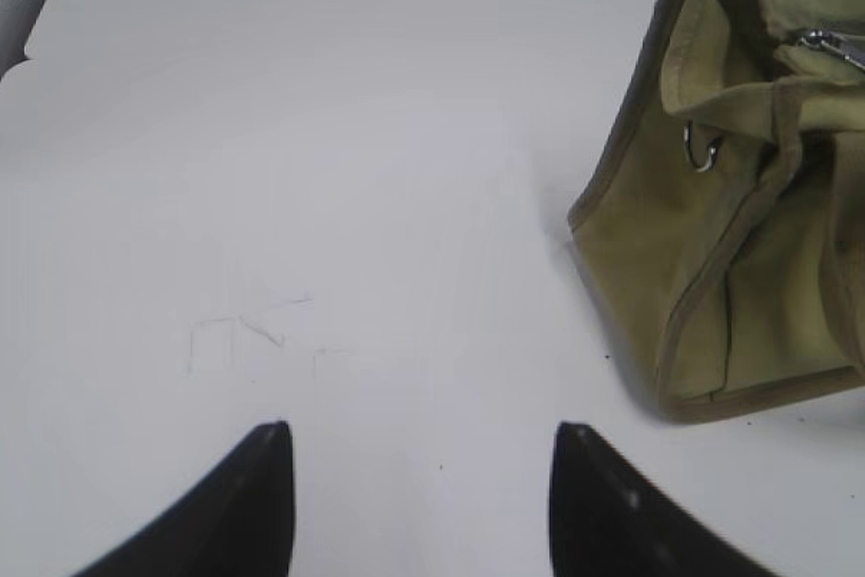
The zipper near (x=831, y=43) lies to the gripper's right.
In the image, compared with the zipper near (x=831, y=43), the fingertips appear lower.
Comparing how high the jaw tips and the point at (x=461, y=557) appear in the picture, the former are higher.
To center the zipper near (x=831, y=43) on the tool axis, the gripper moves 0.157 m to the right and 0.065 m up.
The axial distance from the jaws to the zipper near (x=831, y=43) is 0.186 m.
